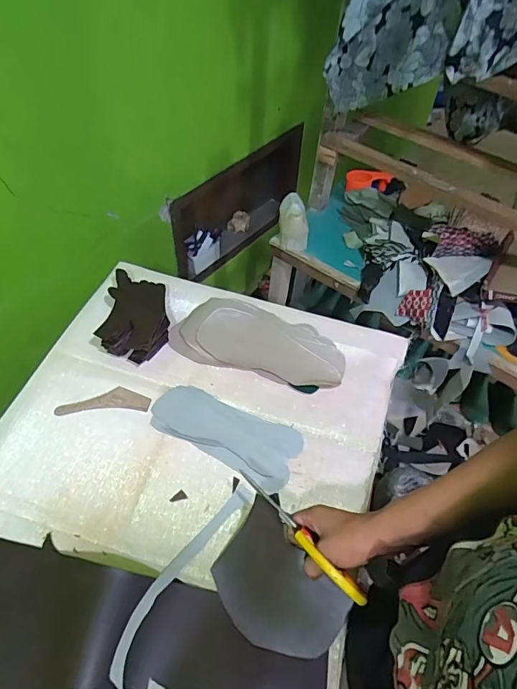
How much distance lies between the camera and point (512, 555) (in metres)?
0.30

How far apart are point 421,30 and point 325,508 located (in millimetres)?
782

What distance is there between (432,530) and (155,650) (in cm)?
36.8

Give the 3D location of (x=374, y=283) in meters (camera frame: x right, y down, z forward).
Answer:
(0.269, -0.141, 1.034)

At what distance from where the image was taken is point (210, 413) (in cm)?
74.1

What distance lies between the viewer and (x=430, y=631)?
32.5 centimetres

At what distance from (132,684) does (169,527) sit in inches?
7.10

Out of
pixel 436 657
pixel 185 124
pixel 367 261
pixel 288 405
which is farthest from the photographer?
pixel 185 124

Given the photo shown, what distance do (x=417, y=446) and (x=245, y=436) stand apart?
0.94m

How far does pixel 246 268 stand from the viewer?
64.93 inches

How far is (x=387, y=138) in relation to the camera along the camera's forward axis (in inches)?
42.48

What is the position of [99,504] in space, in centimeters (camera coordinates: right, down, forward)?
(-23.2, 23.4, 65.1)

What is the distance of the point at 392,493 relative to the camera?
1.21 m

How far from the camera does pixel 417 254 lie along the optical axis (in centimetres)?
107.8

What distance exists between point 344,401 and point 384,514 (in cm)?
27.6

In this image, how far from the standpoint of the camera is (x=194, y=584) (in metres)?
0.59

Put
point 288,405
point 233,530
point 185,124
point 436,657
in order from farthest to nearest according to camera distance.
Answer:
point 185,124, point 288,405, point 233,530, point 436,657

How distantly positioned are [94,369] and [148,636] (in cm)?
41.8

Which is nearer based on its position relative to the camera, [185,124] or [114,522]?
[114,522]

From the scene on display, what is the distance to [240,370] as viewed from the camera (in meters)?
0.79

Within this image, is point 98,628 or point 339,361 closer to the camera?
point 98,628

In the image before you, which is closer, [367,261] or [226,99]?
[367,261]

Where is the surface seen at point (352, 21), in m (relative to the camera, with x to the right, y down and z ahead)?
(0.168, -0.576, 0.796)
